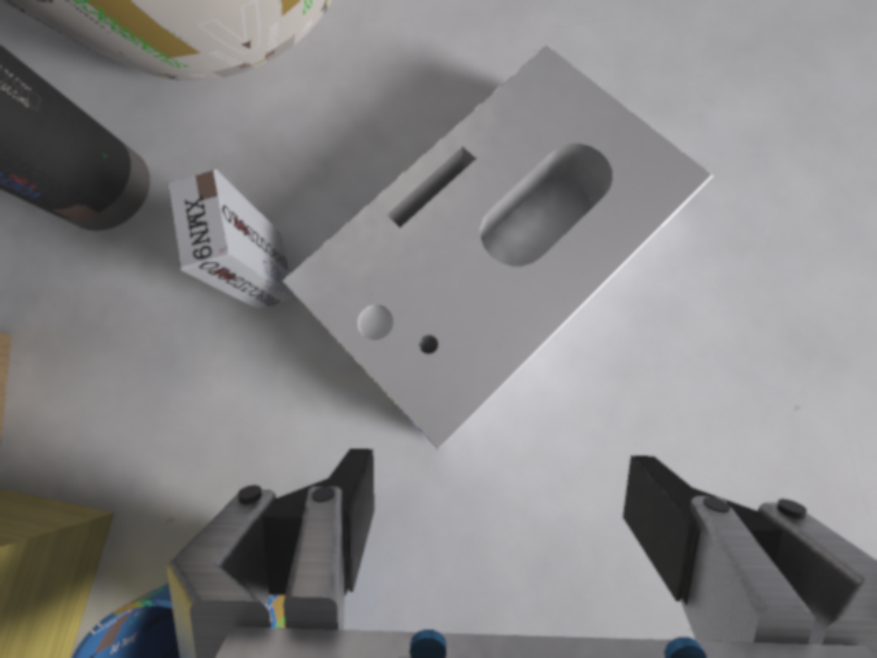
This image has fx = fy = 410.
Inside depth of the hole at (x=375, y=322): 0.3 centimeters
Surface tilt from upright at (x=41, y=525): 0 degrees
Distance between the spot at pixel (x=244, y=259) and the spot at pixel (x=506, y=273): 11.6 centimeters
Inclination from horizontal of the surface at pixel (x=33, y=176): 90 degrees
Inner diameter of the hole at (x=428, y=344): 0.9 centimeters
